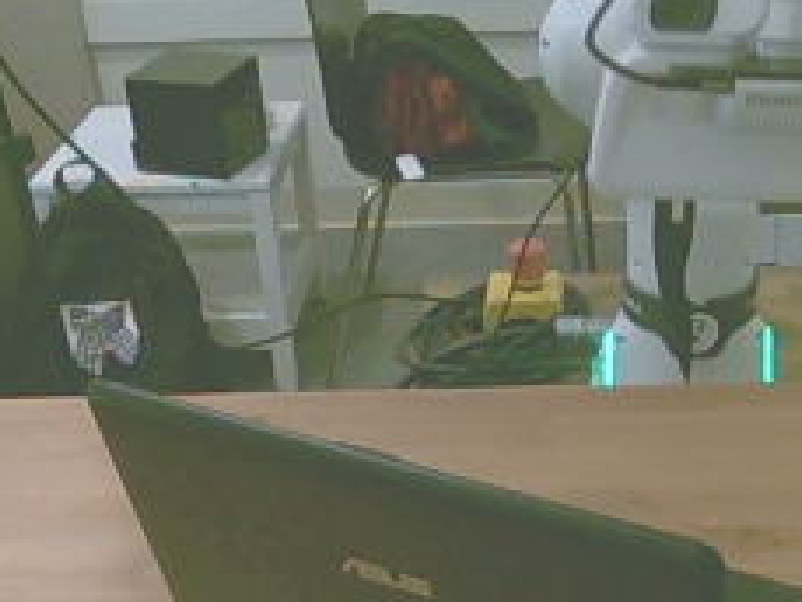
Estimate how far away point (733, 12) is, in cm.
61.4
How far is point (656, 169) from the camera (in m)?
0.66
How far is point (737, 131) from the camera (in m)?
0.65
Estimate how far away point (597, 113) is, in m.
0.65
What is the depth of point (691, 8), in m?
0.62
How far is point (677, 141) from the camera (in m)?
0.66
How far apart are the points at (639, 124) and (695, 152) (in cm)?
3.0
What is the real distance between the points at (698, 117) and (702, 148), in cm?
1.5
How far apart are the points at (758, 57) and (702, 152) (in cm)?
5.0
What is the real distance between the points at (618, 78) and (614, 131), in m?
0.03
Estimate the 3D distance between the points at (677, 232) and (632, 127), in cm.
5.8
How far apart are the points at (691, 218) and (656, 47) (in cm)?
8.7
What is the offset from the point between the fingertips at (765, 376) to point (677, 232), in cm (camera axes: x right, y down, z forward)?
-5.1, -6.9, -3.8
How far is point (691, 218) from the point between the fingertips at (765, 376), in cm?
9.7
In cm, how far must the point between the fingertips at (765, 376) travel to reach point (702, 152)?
12.7
